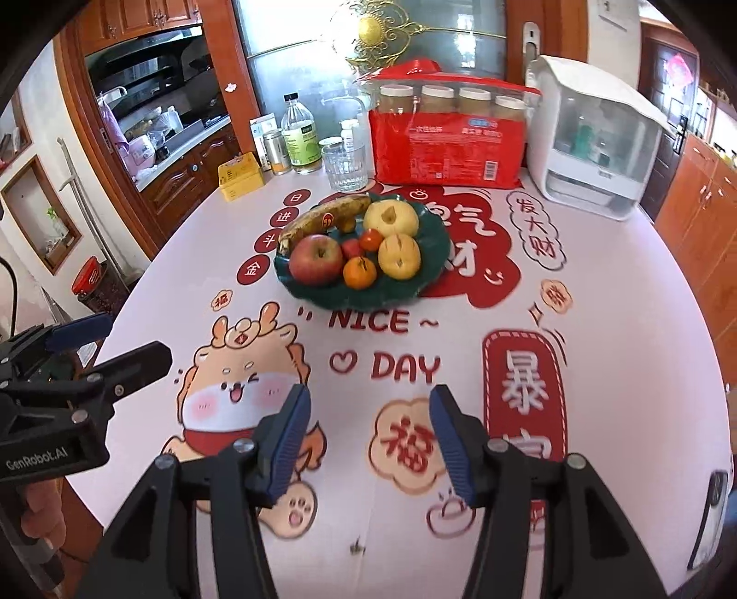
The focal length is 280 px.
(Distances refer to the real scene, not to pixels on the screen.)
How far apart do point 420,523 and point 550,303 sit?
29.7 cm

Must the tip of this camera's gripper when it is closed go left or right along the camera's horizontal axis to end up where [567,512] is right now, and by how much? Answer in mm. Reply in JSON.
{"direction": "right", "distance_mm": 51}

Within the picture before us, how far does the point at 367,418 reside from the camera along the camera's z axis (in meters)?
0.259

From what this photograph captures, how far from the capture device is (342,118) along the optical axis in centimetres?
54.2

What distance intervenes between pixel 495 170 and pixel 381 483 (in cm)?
52.5

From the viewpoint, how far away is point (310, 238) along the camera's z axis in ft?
1.065

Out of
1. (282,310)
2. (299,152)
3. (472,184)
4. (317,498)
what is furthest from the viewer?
(299,152)

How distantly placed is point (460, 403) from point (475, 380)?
0.030m

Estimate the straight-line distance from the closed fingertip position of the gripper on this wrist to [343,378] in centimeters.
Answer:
16.2

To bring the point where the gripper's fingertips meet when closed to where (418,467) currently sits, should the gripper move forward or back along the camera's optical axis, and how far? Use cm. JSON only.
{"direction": "forward", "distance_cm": 9.7}

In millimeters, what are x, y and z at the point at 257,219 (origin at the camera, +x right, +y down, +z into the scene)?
(-216, -187, 488)

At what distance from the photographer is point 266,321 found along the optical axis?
1.115 ft

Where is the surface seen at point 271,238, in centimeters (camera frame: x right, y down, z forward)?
(-16.5, -13.3, 44.3)

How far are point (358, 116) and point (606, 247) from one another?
54.4 cm

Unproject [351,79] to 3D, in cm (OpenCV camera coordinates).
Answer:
(-4.2, -54.8, 47.7)

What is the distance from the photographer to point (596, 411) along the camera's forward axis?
0.732ft

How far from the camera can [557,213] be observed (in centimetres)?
42.0

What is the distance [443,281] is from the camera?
348 millimetres

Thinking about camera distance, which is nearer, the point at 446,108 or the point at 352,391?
the point at 352,391

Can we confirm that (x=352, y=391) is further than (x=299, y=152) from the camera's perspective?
No

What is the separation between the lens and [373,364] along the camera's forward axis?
0.293m

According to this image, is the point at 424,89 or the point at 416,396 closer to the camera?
the point at 416,396

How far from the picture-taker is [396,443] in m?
0.242

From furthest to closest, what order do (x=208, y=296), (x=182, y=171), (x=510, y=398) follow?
(x=182, y=171)
(x=208, y=296)
(x=510, y=398)

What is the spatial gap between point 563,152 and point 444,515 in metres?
0.561

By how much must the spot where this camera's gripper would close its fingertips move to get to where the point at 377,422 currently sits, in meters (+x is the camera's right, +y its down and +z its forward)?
(0.006, 0.064, 0.127)
